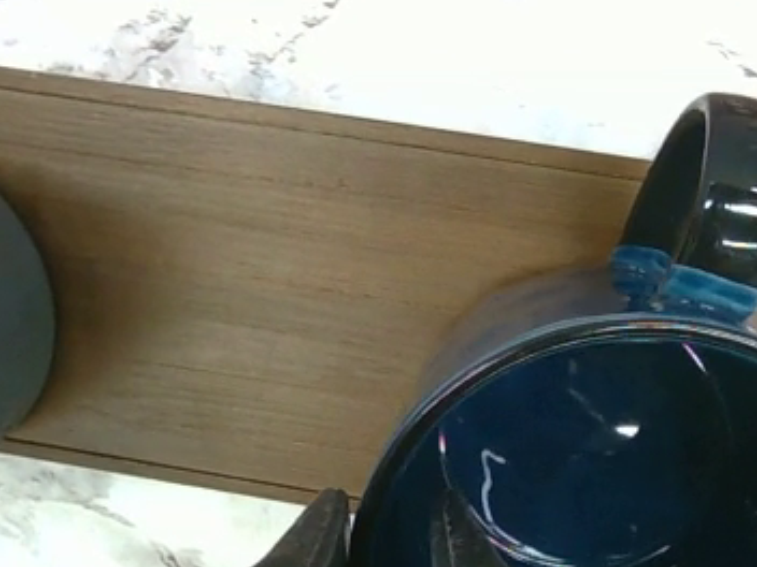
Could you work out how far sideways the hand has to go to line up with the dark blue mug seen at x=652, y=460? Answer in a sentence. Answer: The left-right offset of the dark blue mug seen at x=652, y=460 with respect to the end effector is 58 millimeters right.
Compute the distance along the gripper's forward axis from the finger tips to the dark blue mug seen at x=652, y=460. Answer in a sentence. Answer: The remaining forward travel before the fingers are even with the dark blue mug seen at x=652, y=460 is 35 millimeters.
